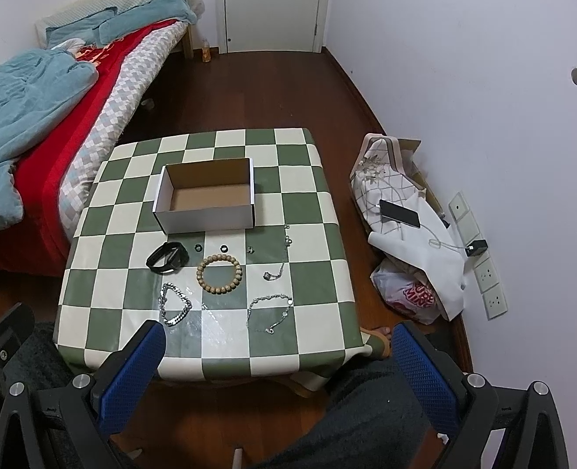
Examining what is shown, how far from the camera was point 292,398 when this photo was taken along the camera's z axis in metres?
0.701

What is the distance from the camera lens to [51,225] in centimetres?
49.3

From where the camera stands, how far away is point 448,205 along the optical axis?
878 mm

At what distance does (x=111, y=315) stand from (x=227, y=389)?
1.532 feet

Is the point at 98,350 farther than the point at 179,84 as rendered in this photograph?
No

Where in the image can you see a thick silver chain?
[174,303]

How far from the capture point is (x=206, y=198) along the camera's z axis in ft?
1.747

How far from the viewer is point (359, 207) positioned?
0.939 metres

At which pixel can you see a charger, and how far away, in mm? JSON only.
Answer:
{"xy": [476, 247], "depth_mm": 678}

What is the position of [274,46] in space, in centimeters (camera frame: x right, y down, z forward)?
(-11.2, -170.9, 201.3)

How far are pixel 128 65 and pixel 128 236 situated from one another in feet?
3.134

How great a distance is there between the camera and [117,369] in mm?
66

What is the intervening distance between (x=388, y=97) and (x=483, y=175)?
76.2 cm

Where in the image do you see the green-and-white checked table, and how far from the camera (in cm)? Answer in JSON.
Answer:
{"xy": [316, 262], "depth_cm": 47.6}

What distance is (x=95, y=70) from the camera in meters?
0.744

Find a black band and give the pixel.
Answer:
(167, 258)

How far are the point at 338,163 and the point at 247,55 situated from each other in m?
1.535

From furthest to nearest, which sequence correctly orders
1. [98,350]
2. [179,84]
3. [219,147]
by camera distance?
[179,84] > [219,147] > [98,350]

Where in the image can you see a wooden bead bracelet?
[219, 274]

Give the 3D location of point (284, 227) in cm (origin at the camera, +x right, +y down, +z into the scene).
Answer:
(-0.7, -1.3, 51.0)

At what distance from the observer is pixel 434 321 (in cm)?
85.1

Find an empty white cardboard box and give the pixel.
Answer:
(206, 200)
